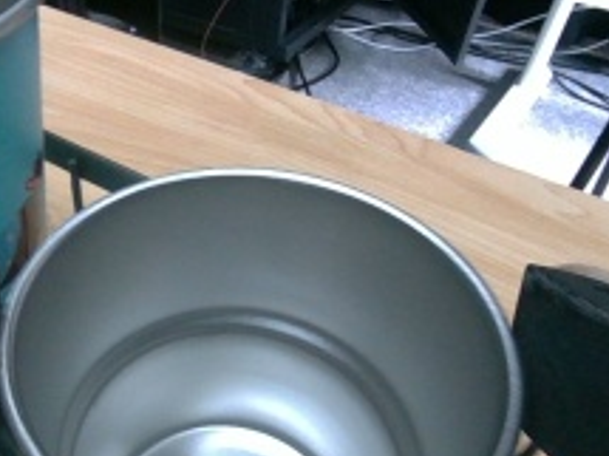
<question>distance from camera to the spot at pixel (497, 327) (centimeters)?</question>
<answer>9.3 cm</answer>
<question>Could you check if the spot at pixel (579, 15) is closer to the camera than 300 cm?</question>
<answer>Yes</answer>
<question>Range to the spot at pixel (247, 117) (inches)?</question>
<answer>15.2 in</answer>
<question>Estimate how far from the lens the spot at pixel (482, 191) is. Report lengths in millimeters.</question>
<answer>357 mm</answer>
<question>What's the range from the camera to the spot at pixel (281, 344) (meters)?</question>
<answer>0.130 m</answer>
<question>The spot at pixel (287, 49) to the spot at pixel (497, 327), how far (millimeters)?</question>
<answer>1608 mm</answer>
